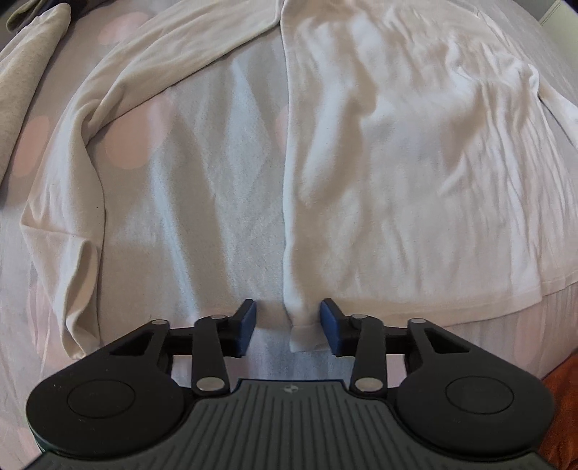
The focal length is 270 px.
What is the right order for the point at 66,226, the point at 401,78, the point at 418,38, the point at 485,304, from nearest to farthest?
the point at 66,226 → the point at 485,304 → the point at 401,78 → the point at 418,38

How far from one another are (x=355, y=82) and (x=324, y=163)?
3.43 inches

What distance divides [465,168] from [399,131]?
6.5 centimetres

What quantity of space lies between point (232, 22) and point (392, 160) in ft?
0.642

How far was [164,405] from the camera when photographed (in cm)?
4.9

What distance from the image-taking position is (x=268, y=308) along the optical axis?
0.146m

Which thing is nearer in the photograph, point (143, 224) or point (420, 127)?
point (143, 224)

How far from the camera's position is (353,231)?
6.21 inches

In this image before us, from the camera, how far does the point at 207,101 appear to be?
0.168 m

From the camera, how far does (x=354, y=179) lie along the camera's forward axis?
165 mm

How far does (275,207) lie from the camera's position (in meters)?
0.156

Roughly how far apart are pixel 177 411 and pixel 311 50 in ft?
0.813

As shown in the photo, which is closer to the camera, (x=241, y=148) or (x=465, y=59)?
(x=241, y=148)

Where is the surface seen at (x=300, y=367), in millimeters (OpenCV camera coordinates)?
(6, 73, 143)

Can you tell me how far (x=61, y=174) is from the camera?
0.464 ft

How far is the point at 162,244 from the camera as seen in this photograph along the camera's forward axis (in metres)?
0.146

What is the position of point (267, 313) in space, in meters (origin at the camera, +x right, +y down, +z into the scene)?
(-0.012, 0.041, 0.145)

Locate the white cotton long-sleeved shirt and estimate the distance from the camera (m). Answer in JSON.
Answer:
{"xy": [415, 163], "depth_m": 0.170}
